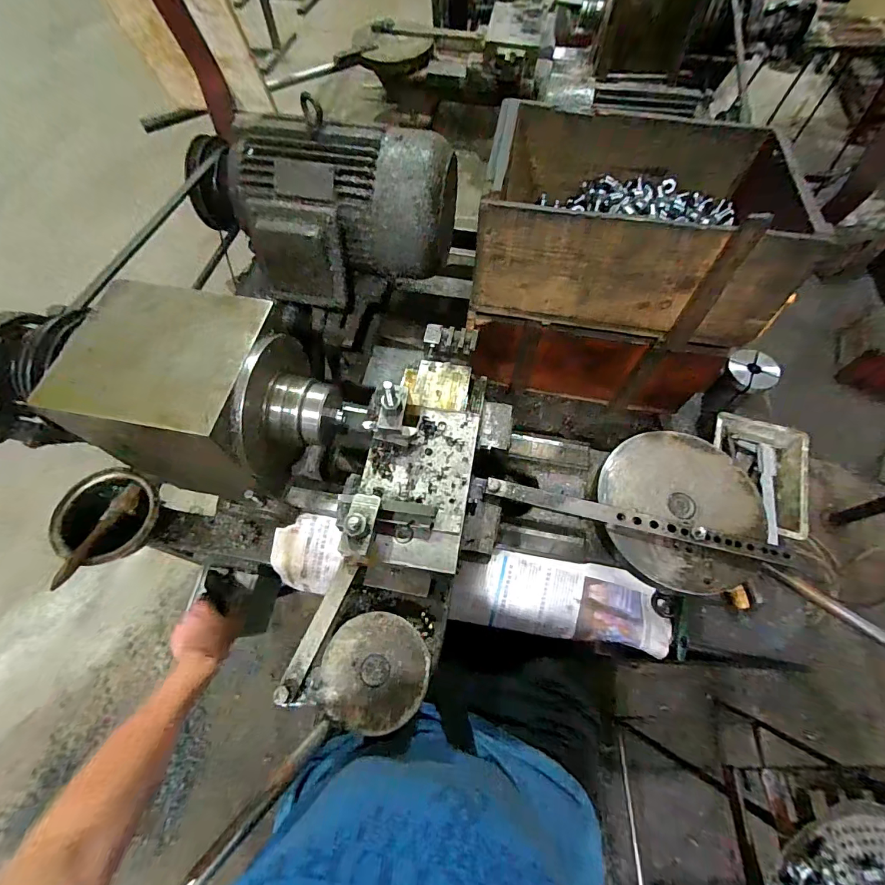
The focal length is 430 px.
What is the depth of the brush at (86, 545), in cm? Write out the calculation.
Edge pixels: (140, 487), (50, 583)
True size across the line of sight ≈ 17.7 cm
Size in pixels = √((140 - 50)² + (583 - 487)²) = 132 px
Distance from the camera = focal length · true size / size in pixels = 430 · 17.7 / 132 = 57.7 cm
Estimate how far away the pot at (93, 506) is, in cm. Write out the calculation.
Edge pixels: (50, 518), (158, 518)
True size across the line of sight ≈ 15.0 cm
Size in pixels = 158 - 50 = 108 px
Distance from the camera = focal length · true size / size in pixels = 430 · 15.0 / 108 = 59.7 cm
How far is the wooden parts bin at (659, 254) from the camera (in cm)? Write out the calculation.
Edge pixels: (481, 203), (832, 243)
True size across the line of sight ≈ 45.2 cm
Size in pixels = √((832 - 481)² + (243 - 203)²) = 353 px
Distance from the camera = focal length · true size / size in pixels = 430 · 45.2 / 353 = 55.1 cm
